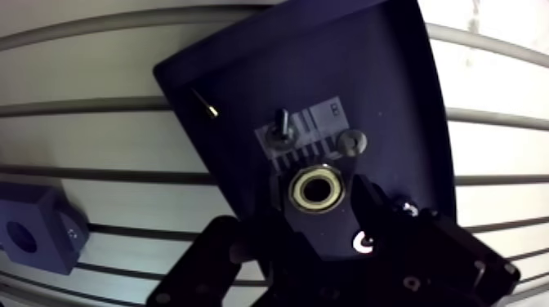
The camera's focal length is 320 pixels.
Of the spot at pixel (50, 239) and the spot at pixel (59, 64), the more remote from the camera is the spot at pixel (50, 239).
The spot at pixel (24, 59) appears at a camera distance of sixteen centimetres.
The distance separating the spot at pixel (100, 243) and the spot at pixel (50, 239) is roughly four centimetres.
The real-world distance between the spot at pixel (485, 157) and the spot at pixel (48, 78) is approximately thirty-one centimetres.
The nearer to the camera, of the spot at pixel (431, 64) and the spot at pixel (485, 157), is the spot at pixel (431, 64).
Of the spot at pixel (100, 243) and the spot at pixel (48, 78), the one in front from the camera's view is the spot at pixel (48, 78).
